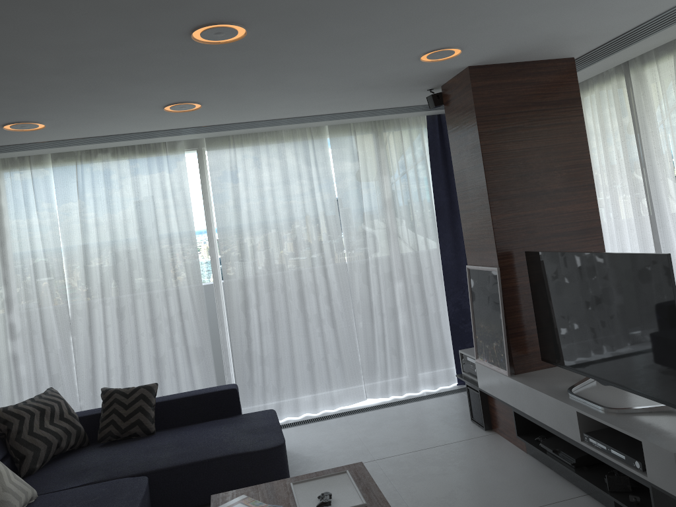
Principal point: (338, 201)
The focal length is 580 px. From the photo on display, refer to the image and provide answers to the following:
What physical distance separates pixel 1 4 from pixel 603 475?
11.5 ft

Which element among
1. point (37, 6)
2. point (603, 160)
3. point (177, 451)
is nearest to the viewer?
point (37, 6)

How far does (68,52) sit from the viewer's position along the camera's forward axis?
264 cm

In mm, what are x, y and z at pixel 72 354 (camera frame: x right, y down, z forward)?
(-2215, 1282, 4873)

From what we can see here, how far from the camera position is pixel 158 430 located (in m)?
4.35

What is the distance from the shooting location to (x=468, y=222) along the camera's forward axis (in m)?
4.19

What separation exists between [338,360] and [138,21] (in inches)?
144

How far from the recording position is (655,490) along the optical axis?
2540 mm

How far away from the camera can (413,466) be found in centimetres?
380

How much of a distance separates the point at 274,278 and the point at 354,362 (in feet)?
3.47

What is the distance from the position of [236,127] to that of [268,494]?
288cm

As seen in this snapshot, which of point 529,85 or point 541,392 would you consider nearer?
point 541,392

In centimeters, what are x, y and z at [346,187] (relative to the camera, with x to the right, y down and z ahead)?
(8, -13, 538)

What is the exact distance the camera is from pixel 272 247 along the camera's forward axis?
17.2ft

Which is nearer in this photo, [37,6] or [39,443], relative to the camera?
[37,6]

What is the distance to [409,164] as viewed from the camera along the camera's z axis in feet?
18.2

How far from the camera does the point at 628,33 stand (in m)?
3.61

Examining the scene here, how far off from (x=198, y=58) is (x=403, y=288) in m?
3.18

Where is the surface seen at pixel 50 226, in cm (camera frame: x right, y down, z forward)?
(-242, 21, 491)

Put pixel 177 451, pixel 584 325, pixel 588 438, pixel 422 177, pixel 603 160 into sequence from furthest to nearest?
pixel 422 177, pixel 603 160, pixel 177 451, pixel 584 325, pixel 588 438

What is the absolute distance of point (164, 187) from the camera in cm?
508

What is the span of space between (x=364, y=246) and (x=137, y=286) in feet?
6.63

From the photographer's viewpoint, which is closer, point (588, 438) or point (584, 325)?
point (588, 438)
